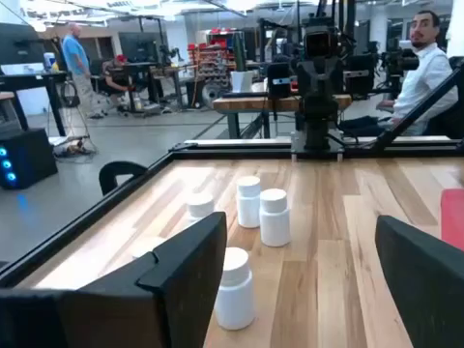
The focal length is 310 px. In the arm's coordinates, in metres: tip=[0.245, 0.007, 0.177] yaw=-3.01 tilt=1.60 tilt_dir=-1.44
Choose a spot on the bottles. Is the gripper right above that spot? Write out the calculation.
Bottles: at (275, 217)
Going straight down, the gripper lands: below the picture
Error right in the picture: about -0.023 m
Error up in the picture: about 0.277 m
Picture right, in the arm's axes = (cos(yaw), sin(yaw)) = (cos(-3.01), sin(-3.01)) = (-0.991, -0.131)
Picture up, in the arm's axes = (-sin(yaw), cos(yaw)) = (0.131, -0.991)
Move = error right * picture right + error up * picture up = -0.023 * (-0.991, -0.131) + 0.277 * (0.131, -0.991) = (0.059, -0.271) m
New position = tip + move = (0.245, 0.007) + (0.059, -0.271) = (0.304, -0.264) m
Distance to move = sqrt(0.059^2 + (-0.271)^2) = 0.277 m
Lined up (within 0.02 m)? 0.277 >= 0.02, so no
